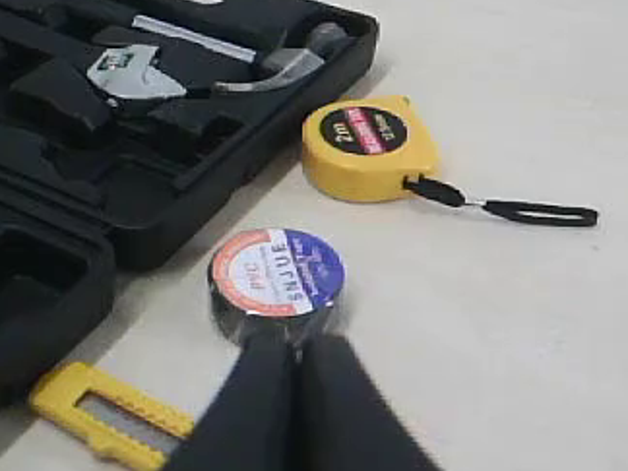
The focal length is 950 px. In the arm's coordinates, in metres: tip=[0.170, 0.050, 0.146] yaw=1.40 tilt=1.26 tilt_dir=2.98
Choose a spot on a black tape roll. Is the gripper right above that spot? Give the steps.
Black tape roll: pixel (276, 280)
Spot straight below the gripper: below the picture
Error right in the picture ≈ 0.003 m
Error up in the picture ≈ 0.190 m
Picture right, in the arm's axes = (cos(yaw), sin(yaw)) = (cos(1.40), sin(1.40)) = (0.170, 0.985)
Picture up, in the arm's axes = (-sin(yaw), cos(yaw)) = (-0.985, 0.170)
Move = error right · picture right + error up · picture up = 0.003 · (0.170, 0.985) + 0.190 · (-0.985, 0.170) = (-0.187, 0.035) m
Goal = tip + move = (0.170, 0.050) + (-0.187, 0.035) = (-0.017, 0.085) m
Length of the move = √((-0.187)² + 0.035²) = 0.190 m
Lined up (within 0.02 m)? 0.190 ≥ 0.02, so no
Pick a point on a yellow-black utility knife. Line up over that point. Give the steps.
Yellow-black utility knife: pixel (111, 409)
Spot straight below the gripper: below the picture
Error right in the picture ≈ -0.057 m
Error up in the picture ≈ 0.139 m
Picture right, in the arm's axes = (cos(yaw), sin(yaw)) = (cos(1.40), sin(1.40)) = (0.170, 0.985)
Picture up, in the arm's axes = (-sin(yaw), cos(yaw)) = (-0.985, 0.170)
Move = error right · picture right + error up · picture up = -0.057 · (0.170, 0.985) + 0.139 · (-0.985, 0.170) = (-0.147, -0.033) m
Goal = tip + move = (0.170, 0.050) + (-0.147, -0.033) = (0.023, 0.017) m
Length of the move = √((-0.147)² + (-0.033)²) = 0.151 m
Lined up before moving (within 0.02 m)? 0.151 ≥ 0.02, so no
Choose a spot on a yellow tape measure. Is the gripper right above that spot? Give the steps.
Yellow tape measure: pixel (363, 146)
Spot straight below the gripper: below the picture
Error right in the picture ≈ 0.044 m
Error up in the picture ≈ 0.283 m
Picture right, in the arm's axes = (cos(yaw), sin(yaw)) = (cos(1.40), sin(1.40)) = (0.170, 0.985)
Picture up, in the arm's axes = (-sin(yaw), cos(yaw)) = (-0.985, 0.170)
Move = error right · picture right + error up · picture up = 0.044 · (0.170, 0.985) + 0.283 · (-0.985, 0.170) = (-0.271, 0.091) m
Goal = tip + move = (0.170, 0.050) + (-0.271, 0.091) = (-0.101, 0.141) m
Length of the move = √((-0.271)² + 0.091²) = 0.286 m
Lined up (within 0.02 m)? 0.286 ≥ 0.02, so no
